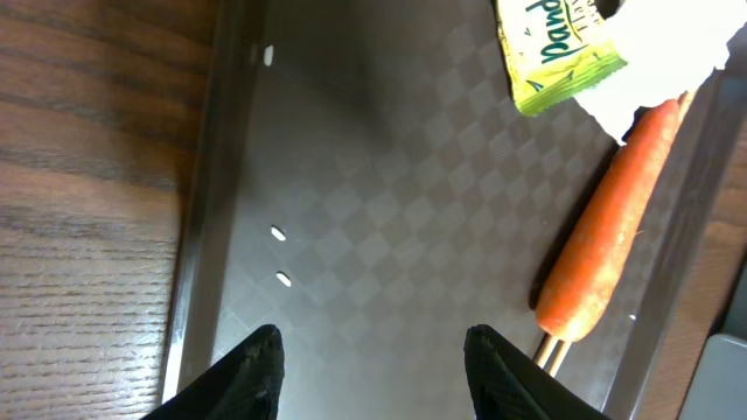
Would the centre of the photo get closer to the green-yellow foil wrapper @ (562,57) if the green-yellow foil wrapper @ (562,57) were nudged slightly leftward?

yes

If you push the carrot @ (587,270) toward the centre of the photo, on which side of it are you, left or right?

right

